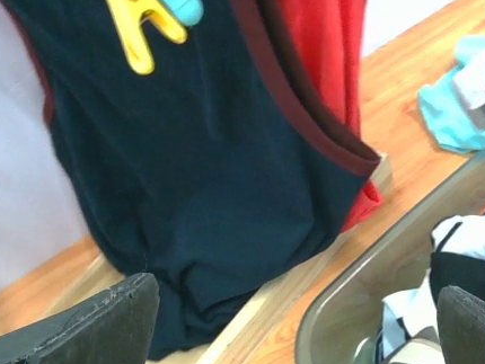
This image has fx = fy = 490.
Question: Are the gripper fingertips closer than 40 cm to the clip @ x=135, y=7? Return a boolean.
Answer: True

